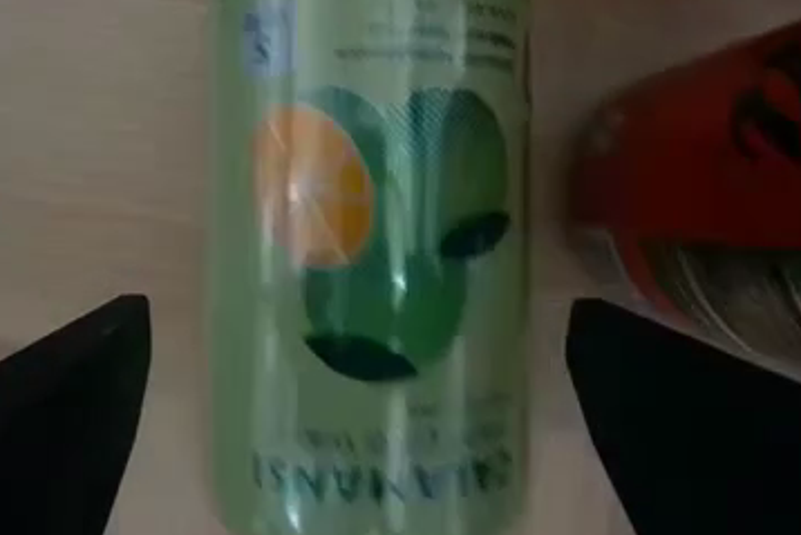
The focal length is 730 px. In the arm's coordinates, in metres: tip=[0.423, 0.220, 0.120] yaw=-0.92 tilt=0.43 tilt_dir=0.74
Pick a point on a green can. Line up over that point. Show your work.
Green can: pixel (370, 224)
Where the gripper would land: (366, 328)
Offset right in the picture ≈ 0.001 m
Offset up in the picture ≈ 0.017 m
Picture right, in the arm's axes = (cos(yaw), sin(yaw)) = (cos(-0.92), sin(-0.92)) = (0.606, -0.796)
Picture up, in the arm's axes = (-sin(yaw), cos(yaw)) = (0.796, 0.606)
Move = offset right × picture right + offset up × picture up = 0.001 × (0.606, -0.796) + 0.017 × (0.796, 0.606) = (0.014, 0.010) m
Goal = tip + move = (0.423, 0.220) + (0.014, 0.010) = (0.437, 0.230) m
Length of the move = √(0.014² + 0.010²) = 0.017 m
Already lined up (within 0.02 m)? 0.017 < 0.02, so yes
